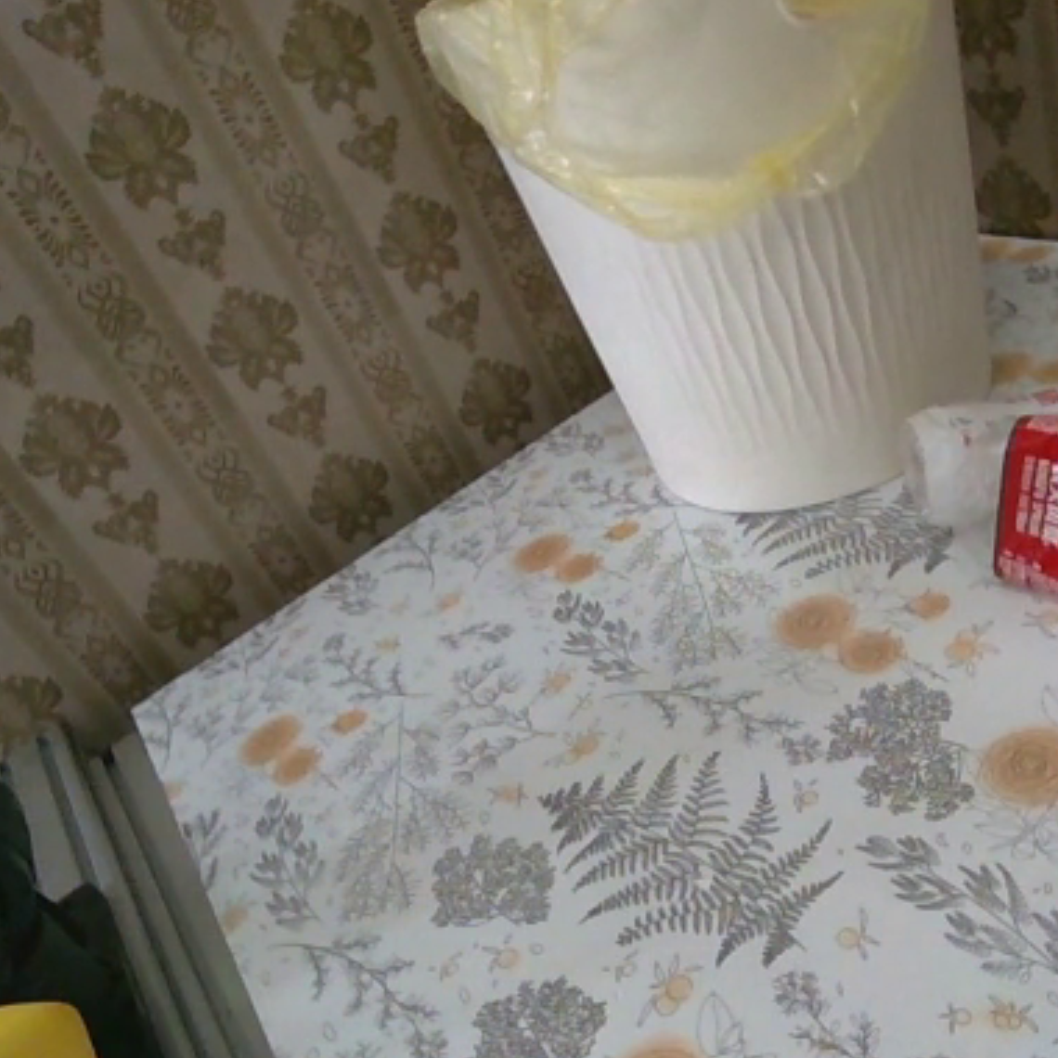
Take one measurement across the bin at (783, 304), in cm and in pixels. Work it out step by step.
Actual size ~ 22.2 cm
Opposite edges: (543, 248), (973, 205)
Apparent size = sqrt((973 - 543)**2 + (248 - 205)**2) = 432 px
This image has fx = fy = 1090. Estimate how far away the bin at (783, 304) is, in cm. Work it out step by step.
Depth = focal length * actual size / apparent size = 1090 * 22.2 / 432 = 56.0 cm
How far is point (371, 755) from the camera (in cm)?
60.0
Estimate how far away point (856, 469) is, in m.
0.608
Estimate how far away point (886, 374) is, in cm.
57.3
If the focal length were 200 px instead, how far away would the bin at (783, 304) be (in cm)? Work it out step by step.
Depth = focal length * actual size / apparent size = 200 * 22.2 / 432 = 10.3 cm
